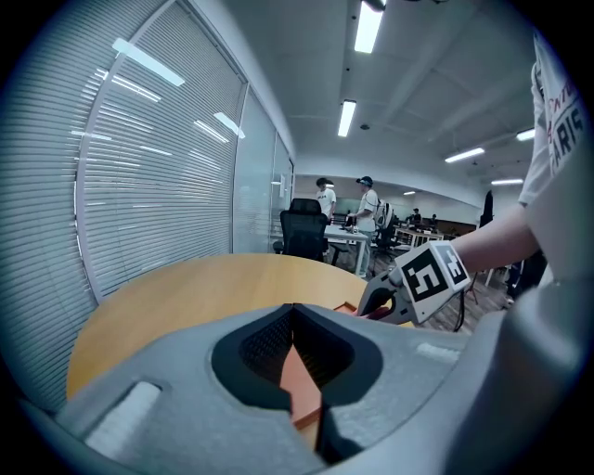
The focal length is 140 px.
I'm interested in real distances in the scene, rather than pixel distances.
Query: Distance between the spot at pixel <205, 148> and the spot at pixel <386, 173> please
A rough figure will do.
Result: Approx. 16 ft
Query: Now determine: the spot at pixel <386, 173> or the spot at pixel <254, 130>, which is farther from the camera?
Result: The spot at pixel <386, 173>
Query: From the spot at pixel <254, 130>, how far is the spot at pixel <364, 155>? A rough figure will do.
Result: Approx. 13 ft
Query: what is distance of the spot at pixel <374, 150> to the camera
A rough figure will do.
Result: Approx. 12 ft
